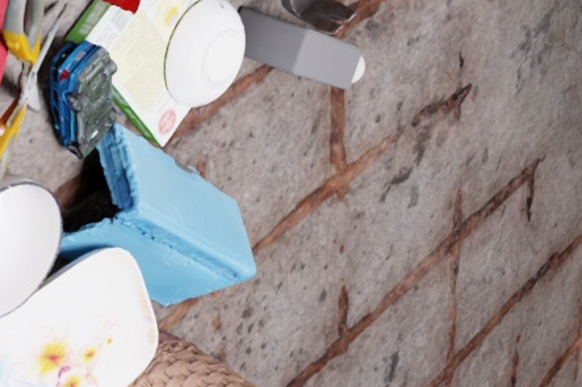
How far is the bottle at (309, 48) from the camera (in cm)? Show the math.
Endpoints: (243, 26), (365, 69)
Physical span: about 13.0 cm
Span in the image = sqrt((365 - 243)^2 + (69 - 26)^2) = 129 px
Focal length: about 1210 px
Depth = focal length * physical span / span in the image = 1210 * 13.0 / 129 = 121.9 cm
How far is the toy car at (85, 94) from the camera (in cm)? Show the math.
Endpoints: (82, 42), (82, 159)
Physical span: about 9.7 cm
Span in the image = 159 - 42 = 117 px
Depth = focal length * physical span / span in the image = 1210 * 9.7 / 117 = 100.3 cm
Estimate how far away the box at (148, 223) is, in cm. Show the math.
Endpoints: (112, 126), (253, 275)
Physical span: about 19.3 cm
Span in the image = sqrt((253 - 112)^2 + (275 - 126)^2) = 205 px
Depth = focal length * physical span / span in the image = 1210 * 19.3 / 205 = 113.9 cm
